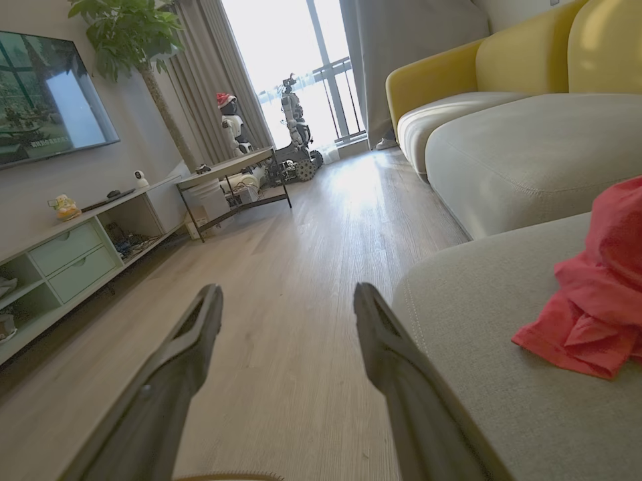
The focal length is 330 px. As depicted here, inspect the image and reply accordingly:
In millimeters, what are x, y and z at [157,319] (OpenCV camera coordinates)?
(-737, 360, 1431)

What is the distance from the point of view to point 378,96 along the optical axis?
318.9 cm

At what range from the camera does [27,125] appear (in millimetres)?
1702

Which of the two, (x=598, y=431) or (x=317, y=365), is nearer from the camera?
(x=598, y=431)

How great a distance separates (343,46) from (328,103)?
1.937ft

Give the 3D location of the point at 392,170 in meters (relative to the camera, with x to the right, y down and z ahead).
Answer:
(0.514, -0.510, 2.500)

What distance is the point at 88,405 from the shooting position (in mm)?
995

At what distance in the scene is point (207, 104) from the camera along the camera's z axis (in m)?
3.48

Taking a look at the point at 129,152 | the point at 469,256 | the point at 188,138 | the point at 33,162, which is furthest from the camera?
the point at 188,138

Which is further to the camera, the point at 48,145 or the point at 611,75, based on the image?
the point at 48,145

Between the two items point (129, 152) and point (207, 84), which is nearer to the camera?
point (129, 152)

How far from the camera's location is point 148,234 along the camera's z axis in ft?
7.29

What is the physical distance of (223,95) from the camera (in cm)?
332.7

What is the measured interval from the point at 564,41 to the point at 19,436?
8.110 feet

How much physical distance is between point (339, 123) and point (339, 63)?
617mm

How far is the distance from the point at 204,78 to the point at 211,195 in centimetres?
173.7

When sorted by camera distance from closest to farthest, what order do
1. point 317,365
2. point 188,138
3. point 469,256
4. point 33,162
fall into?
point 469,256 → point 317,365 → point 33,162 → point 188,138

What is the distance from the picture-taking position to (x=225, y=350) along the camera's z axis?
1057mm

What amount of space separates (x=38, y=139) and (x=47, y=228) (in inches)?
20.51

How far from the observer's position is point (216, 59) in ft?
11.10

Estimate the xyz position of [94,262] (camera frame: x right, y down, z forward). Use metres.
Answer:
(-1.213, 0.118, 1.659)

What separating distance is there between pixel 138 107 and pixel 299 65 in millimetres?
1768

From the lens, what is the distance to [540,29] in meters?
1.49
